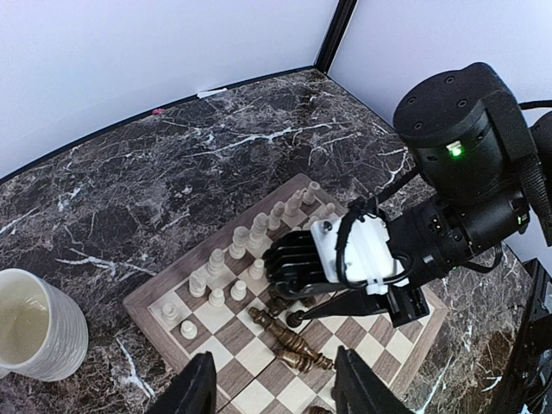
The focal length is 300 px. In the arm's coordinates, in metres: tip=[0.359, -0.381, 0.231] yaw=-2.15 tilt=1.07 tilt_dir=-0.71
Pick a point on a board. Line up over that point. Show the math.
Board: pixel (255, 383)
Spot straight below the gripper: (226, 385)
Gap right in the picture ≈ 0.027 m
Gap up in the picture ≈ 0.003 m
Picture right, in the arm's axes = (cos(yaw), sin(yaw)) = (cos(-2.15), sin(-2.15)) = (-0.547, -0.837)
Picture up, in the arm's axes = (-sin(yaw), cos(yaw)) = (0.837, -0.547)
Move = gap right · picture right + gap up · picture up = 0.027 · (-0.547, -0.837) + 0.003 · (0.837, -0.547) = (-0.012, -0.024) m
New position = tip + move = (0.359, -0.381) + (-0.012, -0.024) = (0.347, -0.405) m
Length of the move = √((-0.012)² + (-0.024)²) = 0.027 m
Already lined up (within 0.02 m)? 0.027 ≥ 0.02, so no
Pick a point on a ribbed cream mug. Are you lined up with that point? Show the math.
Ribbed cream mug: pixel (58, 342)
Spot straight below the gripper: (226, 385)
Gap right in the picture ≈ -0.151 m
Gap up in the picture ≈ 0.010 m
Picture right, in the arm's axes = (cos(yaw), sin(yaw)) = (cos(-2.15), sin(-2.15)) = (-0.547, -0.837)
Picture up, in the arm's axes = (-sin(yaw), cos(yaw)) = (0.837, -0.547)
Move = gap right · picture right + gap up · picture up = -0.151 · (-0.547, -0.837) + 0.010 · (0.837, -0.547) = (0.091, 0.121) m
New position = tip + move = (0.359, -0.381) + (0.091, 0.121) = (0.450, -0.260) m
Length of the move = √(0.091² + 0.121²) = 0.151 m
Lined up (within 0.02 m)? 0.151 ≥ 0.02, so no
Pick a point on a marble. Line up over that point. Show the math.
Marble: pixel (98, 217)
Spot straight below the gripper: (226, 385)
Gap right in the picture ≈ -0.175 m
Gap up in the picture ≈ 0.177 m
Picture right, in the arm's axes = (cos(yaw), sin(yaw)) = (cos(-2.15), sin(-2.15)) = (-0.547, -0.837)
Picture up, in the arm's axes = (-sin(yaw), cos(yaw)) = (0.837, -0.547)
Move = gap right · picture right + gap up · picture up = -0.175 · (-0.547, -0.837) + 0.177 · (0.837, -0.547) = (0.244, 0.050) m
New position = tip + move = (0.359, -0.381) + (0.244, 0.050) = (0.603, -0.331) m
Length of the move = √(0.244² + 0.050²) = 0.249 m
Already lined up (within 0.02 m)? 0.249 ≥ 0.02, so no
